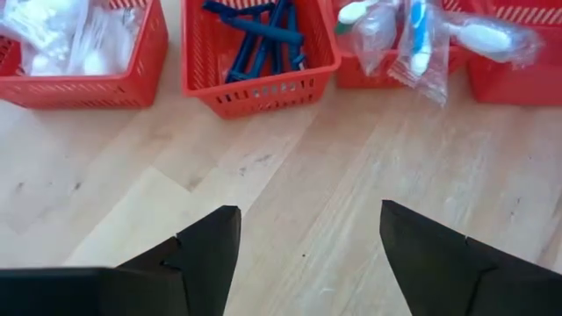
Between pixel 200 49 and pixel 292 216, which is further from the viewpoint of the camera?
pixel 200 49

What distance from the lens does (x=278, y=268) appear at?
0.665 feet

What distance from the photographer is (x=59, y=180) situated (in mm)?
240

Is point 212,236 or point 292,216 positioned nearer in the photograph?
point 212,236

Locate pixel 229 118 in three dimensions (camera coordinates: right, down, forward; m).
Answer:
(-0.048, -0.037, 0.254)

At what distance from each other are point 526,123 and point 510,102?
0.073 feet

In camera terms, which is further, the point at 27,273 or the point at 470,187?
the point at 470,187

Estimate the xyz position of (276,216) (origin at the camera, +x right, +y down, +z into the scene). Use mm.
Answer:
(-5, 43, 218)

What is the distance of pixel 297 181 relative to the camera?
22.8 cm

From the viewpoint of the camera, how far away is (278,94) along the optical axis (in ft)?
0.735

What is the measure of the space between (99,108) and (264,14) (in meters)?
0.186

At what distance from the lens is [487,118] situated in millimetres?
240

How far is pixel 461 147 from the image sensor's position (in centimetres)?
23.1

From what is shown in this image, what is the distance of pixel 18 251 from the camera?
21.8 cm

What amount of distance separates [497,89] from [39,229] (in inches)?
14.88

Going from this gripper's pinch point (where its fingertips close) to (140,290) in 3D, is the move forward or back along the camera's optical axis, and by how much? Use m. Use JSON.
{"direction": "back", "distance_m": 0.064}

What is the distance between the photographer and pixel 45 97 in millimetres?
241

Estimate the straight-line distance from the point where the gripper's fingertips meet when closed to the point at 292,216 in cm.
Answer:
11.0

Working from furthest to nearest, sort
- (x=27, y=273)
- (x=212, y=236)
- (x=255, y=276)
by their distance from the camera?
(x=255, y=276), (x=212, y=236), (x=27, y=273)

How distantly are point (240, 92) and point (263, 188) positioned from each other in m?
0.076

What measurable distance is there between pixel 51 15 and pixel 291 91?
19.2 cm

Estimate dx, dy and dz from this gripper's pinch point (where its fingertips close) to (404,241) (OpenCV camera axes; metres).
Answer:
(0.027, 0.006, -0.022)

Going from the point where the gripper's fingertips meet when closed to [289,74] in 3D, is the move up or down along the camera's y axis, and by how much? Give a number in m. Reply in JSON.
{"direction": "up", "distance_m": 0.080}

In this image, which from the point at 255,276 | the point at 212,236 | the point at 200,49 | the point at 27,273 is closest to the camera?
the point at 27,273

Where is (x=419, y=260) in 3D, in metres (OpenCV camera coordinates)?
(0.038, 0.028, 0.080)

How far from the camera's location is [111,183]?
9.30 inches

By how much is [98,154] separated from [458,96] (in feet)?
1.058
